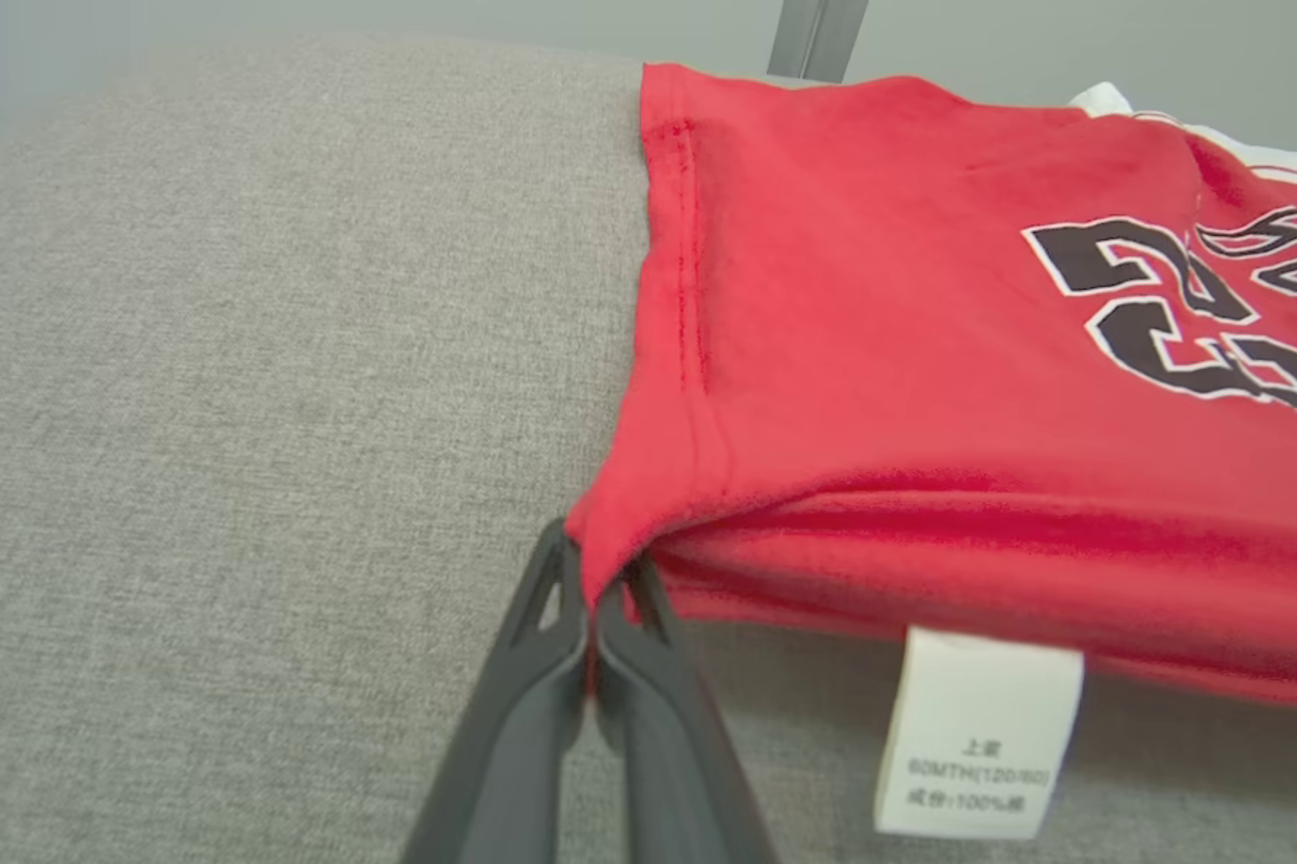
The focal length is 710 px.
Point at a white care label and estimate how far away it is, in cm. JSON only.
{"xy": [985, 704], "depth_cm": 10.4}
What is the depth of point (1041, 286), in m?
0.215
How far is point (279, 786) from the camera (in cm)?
12.5
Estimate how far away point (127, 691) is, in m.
0.132
